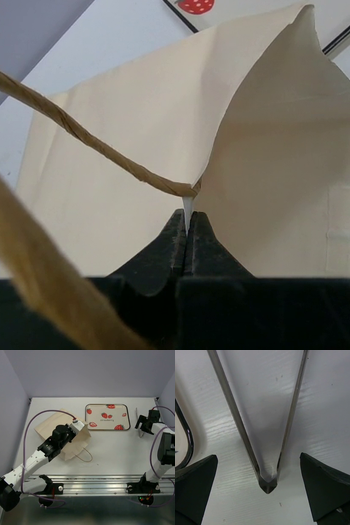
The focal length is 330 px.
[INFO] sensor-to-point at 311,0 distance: 35.5 centimetres.
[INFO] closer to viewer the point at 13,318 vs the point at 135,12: The point at 13,318.
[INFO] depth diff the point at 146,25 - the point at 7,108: -12.0 centimetres.
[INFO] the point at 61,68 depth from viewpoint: 54.0 centimetres.
